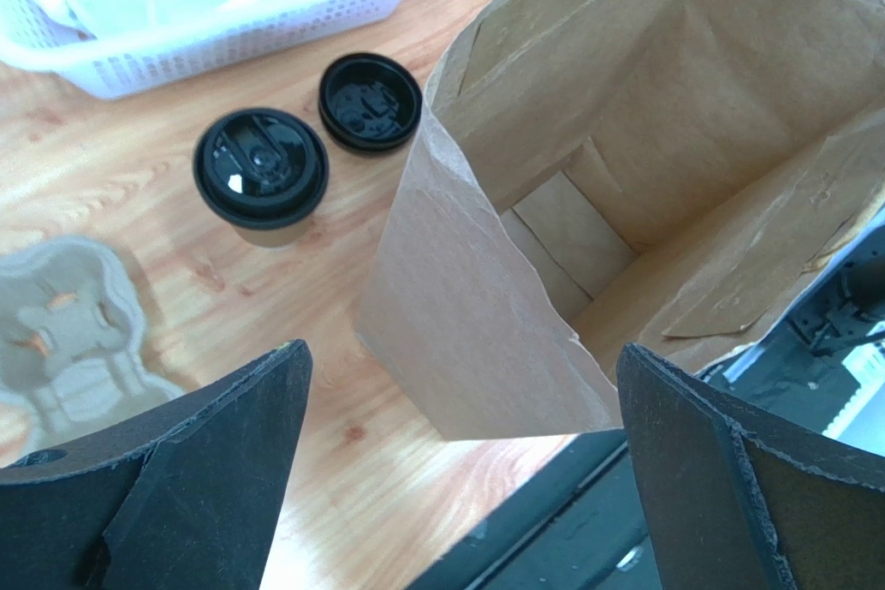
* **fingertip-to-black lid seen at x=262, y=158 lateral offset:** left by 13.7 centimetres
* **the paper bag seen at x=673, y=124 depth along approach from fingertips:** 27.2 centimetres
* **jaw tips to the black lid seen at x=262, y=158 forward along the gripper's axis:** 22.0 centimetres
